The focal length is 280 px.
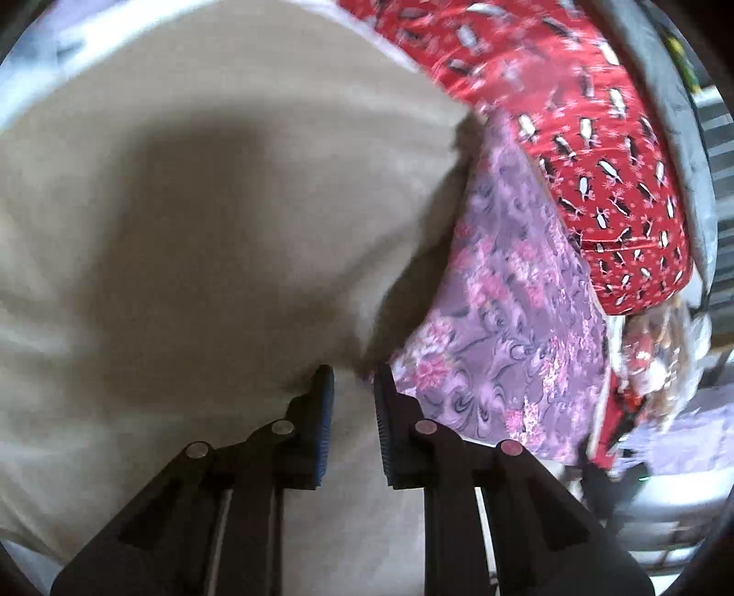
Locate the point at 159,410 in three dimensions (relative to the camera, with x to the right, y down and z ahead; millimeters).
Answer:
(-83, 46, 92)

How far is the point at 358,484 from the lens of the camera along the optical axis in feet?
0.445

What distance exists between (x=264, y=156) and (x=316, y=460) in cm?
14.7

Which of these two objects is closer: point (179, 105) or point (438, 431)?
point (438, 431)

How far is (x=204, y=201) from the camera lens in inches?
4.55

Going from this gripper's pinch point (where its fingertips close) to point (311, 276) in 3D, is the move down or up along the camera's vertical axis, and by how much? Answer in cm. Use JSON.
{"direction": "up", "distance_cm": 4.7}

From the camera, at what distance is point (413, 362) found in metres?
0.126

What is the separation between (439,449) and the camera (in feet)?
0.217

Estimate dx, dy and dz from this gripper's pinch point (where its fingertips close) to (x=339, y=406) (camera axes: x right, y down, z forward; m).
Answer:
(-0.008, 0.020, 0.008)

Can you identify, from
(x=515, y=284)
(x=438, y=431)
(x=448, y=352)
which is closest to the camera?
(x=438, y=431)

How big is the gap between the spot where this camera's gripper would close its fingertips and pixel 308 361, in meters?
0.023

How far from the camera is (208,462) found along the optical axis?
0.201 ft

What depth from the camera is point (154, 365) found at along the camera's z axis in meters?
0.094

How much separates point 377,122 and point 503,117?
12.9cm

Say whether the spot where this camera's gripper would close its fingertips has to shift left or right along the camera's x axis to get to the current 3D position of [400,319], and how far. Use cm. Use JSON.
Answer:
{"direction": "right", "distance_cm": 2.7}

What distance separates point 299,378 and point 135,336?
0.079m

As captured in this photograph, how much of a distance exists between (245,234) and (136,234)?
54 mm

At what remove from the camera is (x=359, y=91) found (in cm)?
18.5

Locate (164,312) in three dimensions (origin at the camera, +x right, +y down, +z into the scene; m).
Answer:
(-0.081, 0.005, 0.100)

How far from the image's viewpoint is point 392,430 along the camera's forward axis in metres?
0.078

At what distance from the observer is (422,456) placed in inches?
2.75

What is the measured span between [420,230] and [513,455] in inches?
6.08

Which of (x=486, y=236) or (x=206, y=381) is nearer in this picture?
(x=206, y=381)

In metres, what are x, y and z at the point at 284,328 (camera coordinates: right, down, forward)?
(-0.033, 0.013, 0.129)

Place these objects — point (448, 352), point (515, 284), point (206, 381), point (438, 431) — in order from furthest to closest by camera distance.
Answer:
point (515, 284)
point (448, 352)
point (206, 381)
point (438, 431)

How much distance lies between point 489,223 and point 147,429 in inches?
8.68
